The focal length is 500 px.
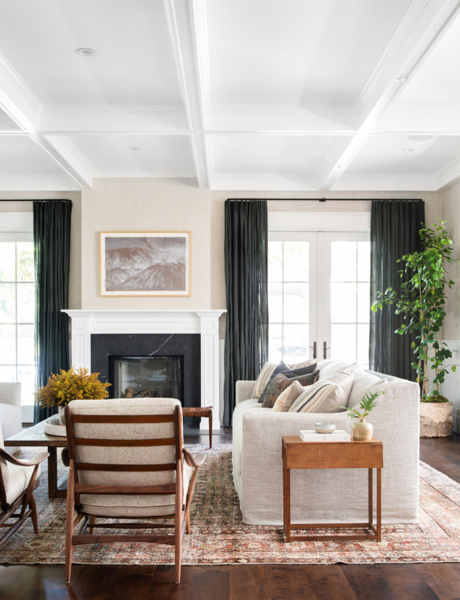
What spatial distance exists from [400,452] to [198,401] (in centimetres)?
311

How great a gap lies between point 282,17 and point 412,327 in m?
3.53

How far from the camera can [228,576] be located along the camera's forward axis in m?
2.30

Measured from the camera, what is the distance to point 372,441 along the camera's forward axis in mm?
2666

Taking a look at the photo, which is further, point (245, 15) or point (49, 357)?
point (49, 357)

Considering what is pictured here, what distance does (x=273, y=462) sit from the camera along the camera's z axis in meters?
2.84

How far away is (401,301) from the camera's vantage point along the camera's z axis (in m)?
5.35

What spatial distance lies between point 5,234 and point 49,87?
9.12 ft

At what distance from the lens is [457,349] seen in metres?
5.38

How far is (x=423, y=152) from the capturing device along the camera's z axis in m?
5.02

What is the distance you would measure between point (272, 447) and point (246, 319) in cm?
298

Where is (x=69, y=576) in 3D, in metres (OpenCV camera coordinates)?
(-0.72, 1.24, 2.25)

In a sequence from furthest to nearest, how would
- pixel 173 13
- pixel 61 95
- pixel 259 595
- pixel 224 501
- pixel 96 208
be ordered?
pixel 96 208
pixel 61 95
pixel 224 501
pixel 173 13
pixel 259 595

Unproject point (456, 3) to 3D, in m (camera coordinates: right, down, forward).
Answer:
(1.10, -1.44, 2.44)

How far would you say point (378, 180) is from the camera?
5.86m

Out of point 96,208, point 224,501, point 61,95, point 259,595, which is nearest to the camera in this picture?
point 259,595

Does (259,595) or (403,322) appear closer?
(259,595)

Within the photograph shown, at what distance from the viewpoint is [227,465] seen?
4094 mm

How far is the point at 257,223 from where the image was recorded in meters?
5.84

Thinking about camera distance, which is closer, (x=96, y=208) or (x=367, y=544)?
(x=367, y=544)

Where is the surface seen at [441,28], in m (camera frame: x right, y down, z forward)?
(1.12, -1.43, 2.66)

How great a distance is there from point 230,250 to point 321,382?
2963 millimetres

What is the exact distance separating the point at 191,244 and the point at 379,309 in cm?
229
